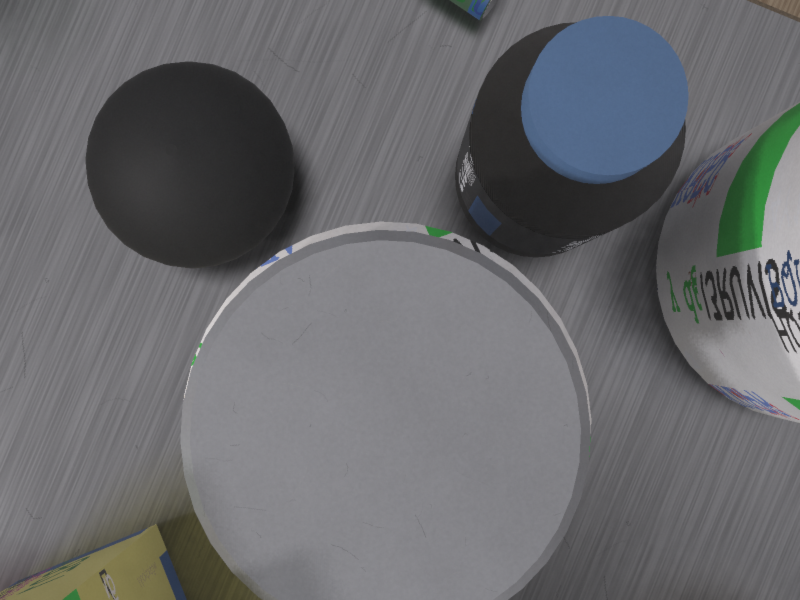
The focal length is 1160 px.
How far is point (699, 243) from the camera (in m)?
0.279
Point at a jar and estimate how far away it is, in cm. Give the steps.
Pixel: (386, 421)
Endpoints: (182, 410), (589, 410)
Size in the image = 589 - 182 = 407 px
Real size ~ 7.1 cm
Depth = focal length * real size / size in the image = 1160 * 7.1 / 407 = 20.2 cm
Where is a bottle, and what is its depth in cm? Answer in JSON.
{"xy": [572, 135], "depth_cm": 21.7}
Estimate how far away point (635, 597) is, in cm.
32.9
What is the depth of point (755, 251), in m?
0.235
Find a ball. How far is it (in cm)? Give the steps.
Pixel: (189, 164)
Endpoints: (157, 66), (222, 263)
Size in the image = sqrt((222 - 157)**2 + (263 - 66)**2) = 207 px
Real size ~ 5.2 cm
Depth = focal length * real size / size in the image = 1160 * 5.2 / 207 = 29.1 cm
